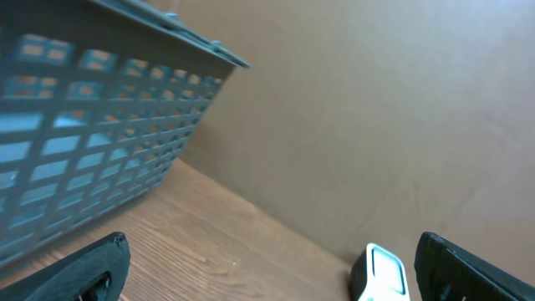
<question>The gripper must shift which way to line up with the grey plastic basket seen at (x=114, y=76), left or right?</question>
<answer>left</answer>
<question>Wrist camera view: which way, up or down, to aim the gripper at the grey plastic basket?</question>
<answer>up</answer>
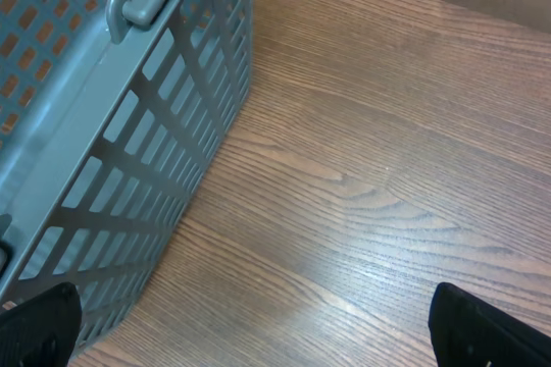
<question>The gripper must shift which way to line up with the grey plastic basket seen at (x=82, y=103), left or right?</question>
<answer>left</answer>
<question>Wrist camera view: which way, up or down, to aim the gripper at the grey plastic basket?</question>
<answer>up</answer>
